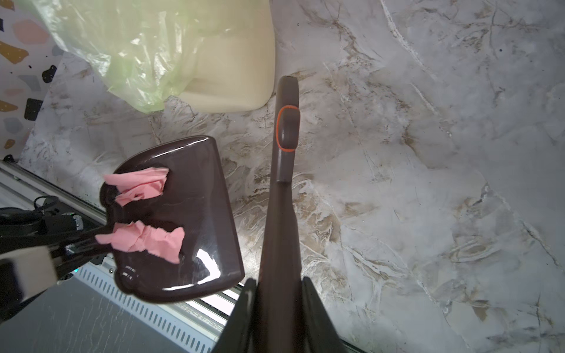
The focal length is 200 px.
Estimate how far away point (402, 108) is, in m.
0.349
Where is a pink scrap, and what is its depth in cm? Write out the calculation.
Location: (134, 237)
Opposite edges: (112, 232), (181, 245)
Apparent size = sqrt((181 - 112)**2 + (245 - 232)**2) = 70 px
Physical size ~ 7.5 cm
Distance from the camera = focal length * physical size / apparent size = 200 * 7.5 / 70 = 21.4 cm
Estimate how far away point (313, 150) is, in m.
0.367
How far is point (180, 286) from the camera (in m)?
0.225
